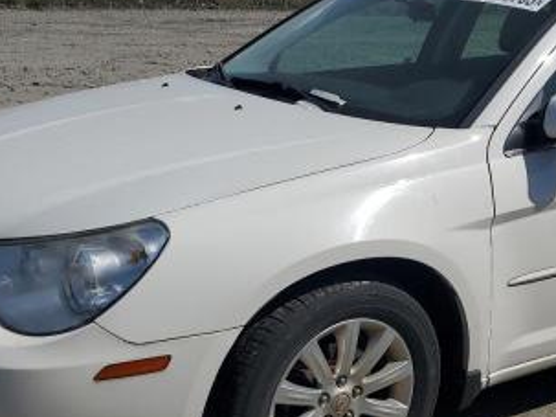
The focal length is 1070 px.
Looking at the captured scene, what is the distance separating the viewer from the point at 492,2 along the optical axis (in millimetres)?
4069

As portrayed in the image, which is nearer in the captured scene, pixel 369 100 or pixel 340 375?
pixel 340 375

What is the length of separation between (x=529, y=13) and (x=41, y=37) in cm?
1517

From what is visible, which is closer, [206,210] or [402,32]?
[206,210]

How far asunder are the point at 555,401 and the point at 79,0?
78.4 feet

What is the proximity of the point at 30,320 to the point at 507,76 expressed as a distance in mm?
1770

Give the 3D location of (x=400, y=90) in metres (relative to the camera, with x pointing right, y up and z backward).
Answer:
(0.44, 0.42, -3.87)

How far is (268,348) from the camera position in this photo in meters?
2.99

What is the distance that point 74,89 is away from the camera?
38.0ft

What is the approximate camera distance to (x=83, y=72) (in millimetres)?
13262

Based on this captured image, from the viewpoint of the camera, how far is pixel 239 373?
2.98m

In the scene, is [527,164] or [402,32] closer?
[527,164]

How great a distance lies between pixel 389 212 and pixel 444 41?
121 cm

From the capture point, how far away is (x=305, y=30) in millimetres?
4640

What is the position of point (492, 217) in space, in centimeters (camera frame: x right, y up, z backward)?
(69, -3, -341)

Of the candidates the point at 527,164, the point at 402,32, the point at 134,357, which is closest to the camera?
the point at 134,357

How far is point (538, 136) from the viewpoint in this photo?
11.6ft

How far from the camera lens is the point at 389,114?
12.0ft

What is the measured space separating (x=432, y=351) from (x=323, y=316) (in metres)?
0.47

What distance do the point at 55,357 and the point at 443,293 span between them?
4.09 ft

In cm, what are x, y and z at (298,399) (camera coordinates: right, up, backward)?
(6, -56, -313)

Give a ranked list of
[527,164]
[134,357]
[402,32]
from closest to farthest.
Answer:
[134,357] → [527,164] → [402,32]

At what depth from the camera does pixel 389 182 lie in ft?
10.7
